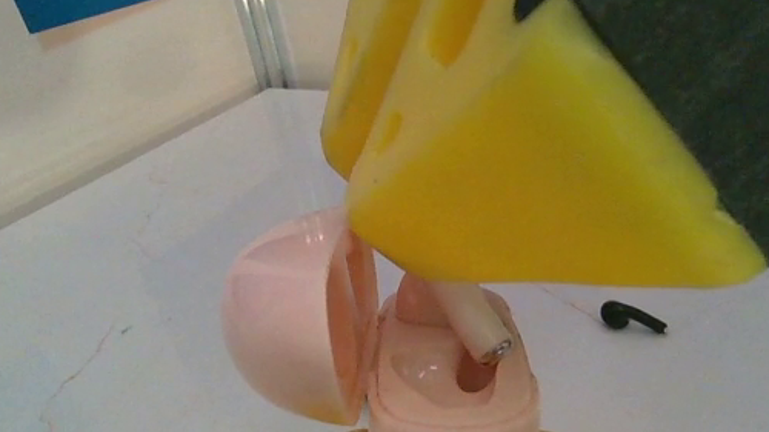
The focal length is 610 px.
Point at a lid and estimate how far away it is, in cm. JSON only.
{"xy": [299, 305], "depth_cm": 6.7}
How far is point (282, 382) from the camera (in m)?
0.07
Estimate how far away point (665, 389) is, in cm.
27.0
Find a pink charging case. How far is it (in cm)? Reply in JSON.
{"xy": [452, 423], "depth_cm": 6.3}
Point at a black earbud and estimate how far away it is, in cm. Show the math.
Position in the image: (617, 312)
Endpoints: (600, 310), (665, 329)
Apparent size = √((665 - 600)² + (329 - 310)²) = 68 px
Real size ≈ 3.2 cm
Depth = focal length · real size / apparent size = 610 · 3.2 / 68 = 28.7 cm
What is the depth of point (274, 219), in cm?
45.5
